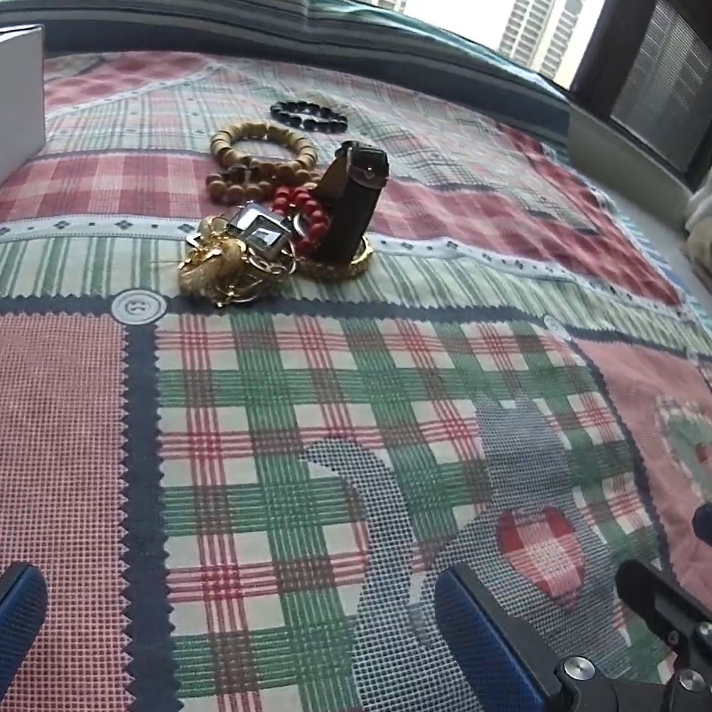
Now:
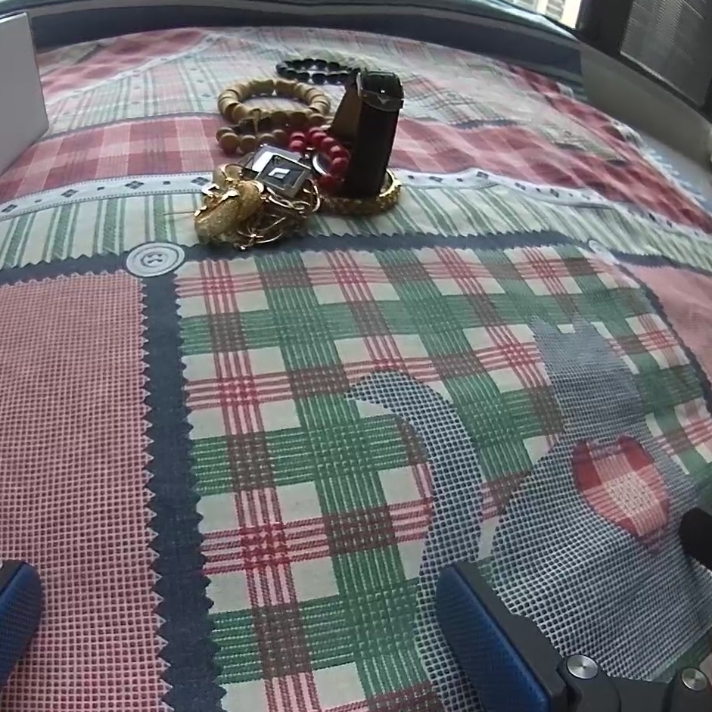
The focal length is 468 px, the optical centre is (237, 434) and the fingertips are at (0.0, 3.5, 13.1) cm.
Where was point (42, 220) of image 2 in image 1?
[34, 251]
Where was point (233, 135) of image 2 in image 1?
[221, 183]
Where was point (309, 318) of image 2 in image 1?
[273, 382]
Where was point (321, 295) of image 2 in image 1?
[287, 360]
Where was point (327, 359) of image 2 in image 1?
[285, 422]
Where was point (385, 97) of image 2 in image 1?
[371, 175]
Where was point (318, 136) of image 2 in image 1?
[303, 198]
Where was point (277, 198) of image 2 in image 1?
[257, 259]
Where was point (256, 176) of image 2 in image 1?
[240, 235]
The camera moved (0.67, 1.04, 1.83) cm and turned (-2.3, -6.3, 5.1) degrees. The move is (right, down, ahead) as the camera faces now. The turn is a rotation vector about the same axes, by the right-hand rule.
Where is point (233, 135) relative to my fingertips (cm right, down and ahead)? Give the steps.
Match in image 1: (221, 183)
Lens distortion: too large to triangulate
Depth ≈ 22.3 cm
Right of the camera ≈ -0.2 cm
Down from the camera ≈ -16.7 cm
Offset = (right, down, depth) - fingertips = (-0.2, -16.7, 22.3) - (0.0, 3.5, 13.1) = (-0.2, -20.2, 9.2) cm
Between the fingers? no
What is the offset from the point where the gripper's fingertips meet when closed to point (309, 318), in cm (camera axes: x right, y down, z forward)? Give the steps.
Match in image 1: (273, 382)
Lens distortion: small
Corrected for the turn = (273, 382) rotated by (2.3, 6.3, -5.1) degrees = (320, 357)
Shift in y = 357 - 318 = 39 px
Pixels from centre = 357 - 434 = -77 px
Depth = (focal length * move down - pixels from centre * move ahead) / shift = (468 * 1.04 - (-77) * 1.83) / 39 = (486.72 - (-140.91)) / 39 = 627.63 / 39 = 16.1 cm
Right of the camera ≈ 2.6 cm
Down from the camera ≈ -4.1 cm
Offset = (right, down, depth) - fingertips = (2.6, -4.1, 16.1) - (0.0, 3.5, 13.1) = (2.6, -7.6, 3.0) cm
Between the fingers? no
